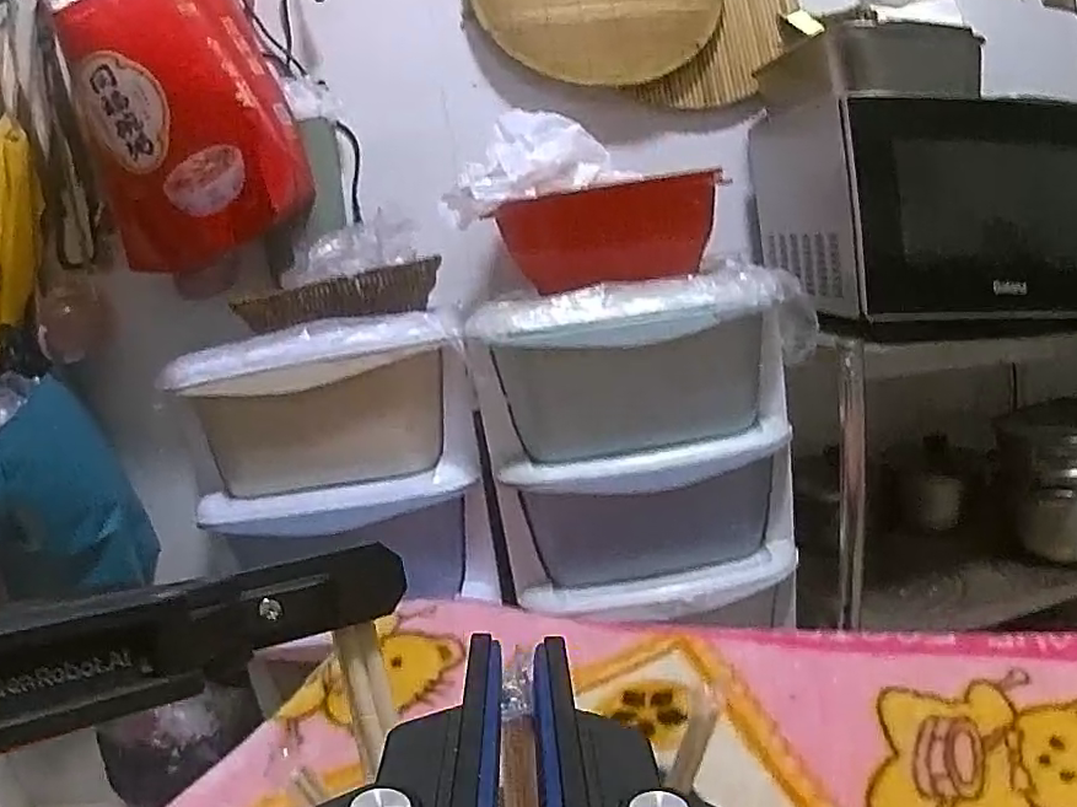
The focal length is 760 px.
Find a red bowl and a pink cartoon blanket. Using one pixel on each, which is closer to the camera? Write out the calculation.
Red bowl: at (634, 230), depth ≈ 78.0 cm
Pink cartoon blanket: at (1071, 779), depth ≈ 37.5 cm
Comparison: 37.5 < 78.0
Closer to the camera: pink cartoon blanket
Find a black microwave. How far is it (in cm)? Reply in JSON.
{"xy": [906, 208], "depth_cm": 71.4}
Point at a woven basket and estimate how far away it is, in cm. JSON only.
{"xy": [382, 290], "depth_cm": 82.1}
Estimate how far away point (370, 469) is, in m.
0.847
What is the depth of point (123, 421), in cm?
111.0
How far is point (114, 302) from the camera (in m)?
1.052
